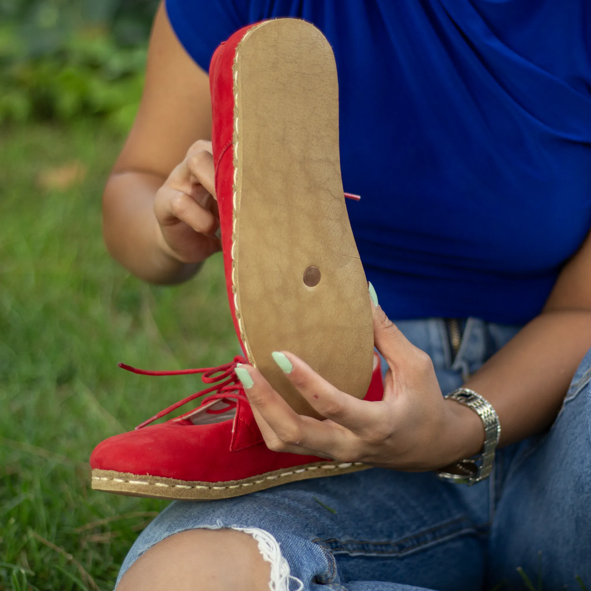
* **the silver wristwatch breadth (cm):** 6.5
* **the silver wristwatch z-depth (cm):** 80.6
